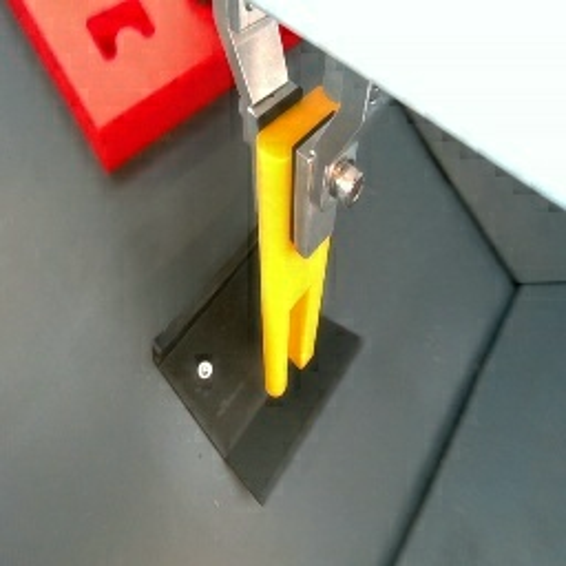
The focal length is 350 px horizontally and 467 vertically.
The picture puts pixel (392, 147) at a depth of 37.3 cm.
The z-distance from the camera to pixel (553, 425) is 30.1 cm.
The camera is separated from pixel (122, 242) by 26.4 cm.
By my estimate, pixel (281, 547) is 26.1 cm from the camera.
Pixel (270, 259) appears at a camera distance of 15.0 cm.
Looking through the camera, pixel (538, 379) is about 32.6 cm away.
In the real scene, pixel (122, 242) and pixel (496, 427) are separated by 34.5 cm, point to point.
